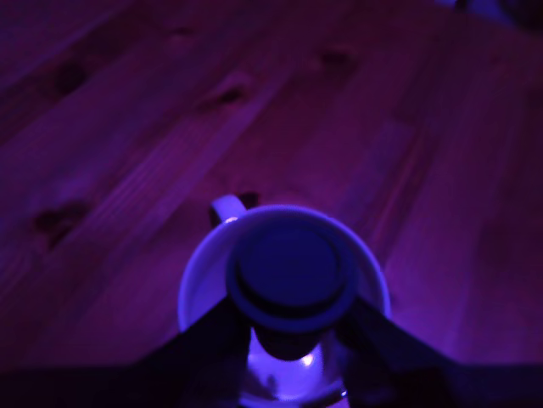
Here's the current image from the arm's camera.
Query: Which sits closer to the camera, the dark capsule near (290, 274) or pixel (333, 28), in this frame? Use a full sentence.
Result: Comparing how far the dark capsule near (290, 274) and pixel (333, 28) are from the camera, the nearer is the dark capsule near (290, 274).
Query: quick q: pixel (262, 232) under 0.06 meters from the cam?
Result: No
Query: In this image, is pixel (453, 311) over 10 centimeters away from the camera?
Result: Yes
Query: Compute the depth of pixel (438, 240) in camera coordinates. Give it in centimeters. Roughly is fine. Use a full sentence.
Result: In this image, the depth of pixel (438, 240) is roughly 26 centimeters.
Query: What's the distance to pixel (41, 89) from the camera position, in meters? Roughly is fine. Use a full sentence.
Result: The range from the camera to pixel (41, 89) is 0.31 meters.
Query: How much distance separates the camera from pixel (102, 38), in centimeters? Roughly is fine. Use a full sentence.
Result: The depth of pixel (102, 38) is 35 centimeters.
